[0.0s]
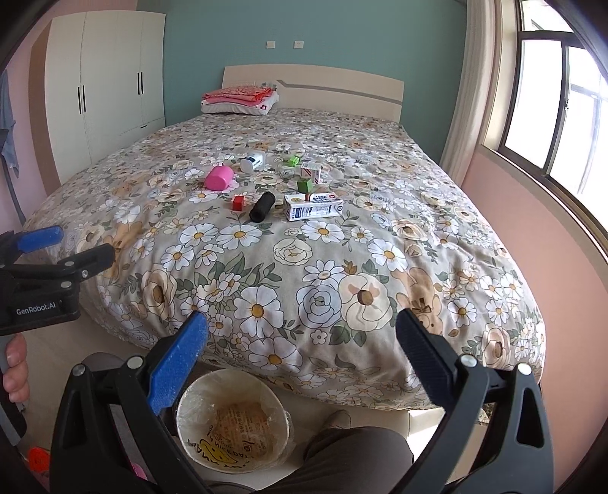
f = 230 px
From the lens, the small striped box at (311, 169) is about 61 cm away.
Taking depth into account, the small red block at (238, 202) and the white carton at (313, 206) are 16 cm apart.
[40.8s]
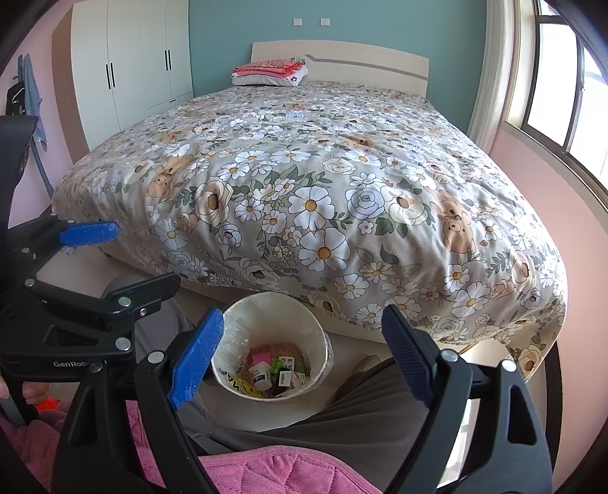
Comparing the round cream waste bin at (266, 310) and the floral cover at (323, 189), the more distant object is the round cream waste bin.
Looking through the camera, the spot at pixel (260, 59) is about 180 cm away.
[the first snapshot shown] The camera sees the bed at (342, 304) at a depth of 32 cm.
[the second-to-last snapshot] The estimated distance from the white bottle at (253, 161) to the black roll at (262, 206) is 26 cm.
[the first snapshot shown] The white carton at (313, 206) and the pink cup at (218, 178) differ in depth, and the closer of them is the white carton.
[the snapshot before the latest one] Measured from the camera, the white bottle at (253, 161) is 64 cm away.
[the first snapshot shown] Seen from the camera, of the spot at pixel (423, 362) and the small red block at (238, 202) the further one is the small red block at (238, 202).
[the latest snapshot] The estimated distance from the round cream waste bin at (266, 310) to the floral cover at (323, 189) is 33 cm.
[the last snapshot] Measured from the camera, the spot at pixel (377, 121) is 79 cm away.
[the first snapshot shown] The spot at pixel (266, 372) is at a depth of 35 cm.
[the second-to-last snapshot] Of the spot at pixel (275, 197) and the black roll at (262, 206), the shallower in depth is the black roll at (262, 206).
